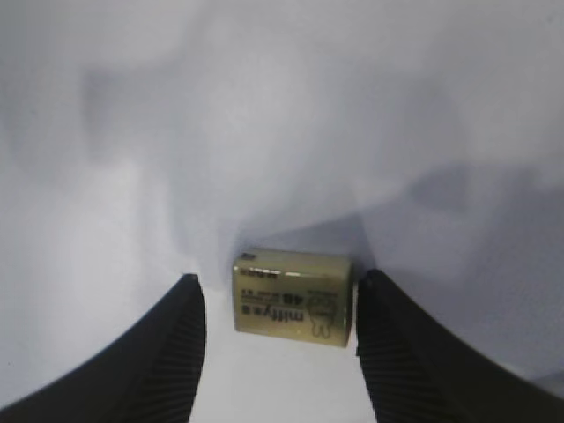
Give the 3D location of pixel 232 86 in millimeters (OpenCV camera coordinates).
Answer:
(-13, -28, 113)

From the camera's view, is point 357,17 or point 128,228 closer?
point 357,17

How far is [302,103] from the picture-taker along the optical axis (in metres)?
0.110

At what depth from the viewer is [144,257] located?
139 millimetres

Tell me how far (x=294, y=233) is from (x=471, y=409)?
2.74 inches

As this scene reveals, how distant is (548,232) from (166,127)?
10.3cm

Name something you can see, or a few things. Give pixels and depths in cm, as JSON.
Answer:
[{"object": "small yellow eraser", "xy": [293, 300], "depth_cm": 11.0}]

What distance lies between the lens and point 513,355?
4.68 inches

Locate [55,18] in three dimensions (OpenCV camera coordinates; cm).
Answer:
(-6.3, -4.9, 12.1)

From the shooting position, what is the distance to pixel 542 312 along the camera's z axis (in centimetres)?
11.3

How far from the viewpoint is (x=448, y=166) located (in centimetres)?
11.0

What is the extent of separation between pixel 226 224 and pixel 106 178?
0.041 m

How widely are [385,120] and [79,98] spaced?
0.087m

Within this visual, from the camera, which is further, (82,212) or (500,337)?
(82,212)

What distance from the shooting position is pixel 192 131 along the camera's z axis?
0.120m

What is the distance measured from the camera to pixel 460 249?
0.115m

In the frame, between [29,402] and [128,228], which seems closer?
[29,402]

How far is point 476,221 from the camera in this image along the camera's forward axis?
11.2 cm
